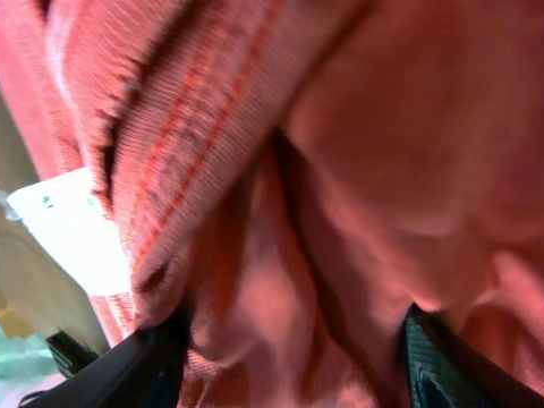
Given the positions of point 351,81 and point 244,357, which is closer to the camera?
point 351,81

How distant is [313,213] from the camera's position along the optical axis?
3.44 inches

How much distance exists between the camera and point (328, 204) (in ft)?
0.28

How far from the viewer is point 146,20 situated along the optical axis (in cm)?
6.6

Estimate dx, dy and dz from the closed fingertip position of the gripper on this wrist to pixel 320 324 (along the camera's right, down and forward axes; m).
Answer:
(0.008, -0.003, 0.002)

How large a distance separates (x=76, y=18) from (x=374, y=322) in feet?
0.31

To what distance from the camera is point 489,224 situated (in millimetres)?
86

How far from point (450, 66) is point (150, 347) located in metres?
0.09

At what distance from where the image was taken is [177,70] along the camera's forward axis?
0.07m

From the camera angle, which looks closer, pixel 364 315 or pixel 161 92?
pixel 161 92

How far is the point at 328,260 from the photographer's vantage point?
0.298ft

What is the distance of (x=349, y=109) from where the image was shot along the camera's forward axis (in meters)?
0.08

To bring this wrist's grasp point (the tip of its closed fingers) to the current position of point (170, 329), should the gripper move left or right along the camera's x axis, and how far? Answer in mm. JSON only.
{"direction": "left", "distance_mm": 28}

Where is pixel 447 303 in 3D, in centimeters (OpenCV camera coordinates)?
(4.2, 2.4, 8.6)

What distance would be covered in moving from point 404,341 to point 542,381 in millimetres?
38

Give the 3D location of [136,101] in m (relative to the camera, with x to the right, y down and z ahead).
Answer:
(-0.026, -0.020, 0.072)

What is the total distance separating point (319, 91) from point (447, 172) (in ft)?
0.11

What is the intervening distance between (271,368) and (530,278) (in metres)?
0.07

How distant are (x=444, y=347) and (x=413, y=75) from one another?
56 mm

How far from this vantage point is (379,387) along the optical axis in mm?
100

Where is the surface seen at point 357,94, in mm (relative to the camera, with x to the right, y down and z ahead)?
(18, -23, 75)

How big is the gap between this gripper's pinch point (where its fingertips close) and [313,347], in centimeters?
0.7

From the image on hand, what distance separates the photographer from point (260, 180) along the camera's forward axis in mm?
83

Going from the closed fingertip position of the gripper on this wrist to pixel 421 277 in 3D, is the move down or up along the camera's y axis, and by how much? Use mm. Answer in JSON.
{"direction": "up", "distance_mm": 17}
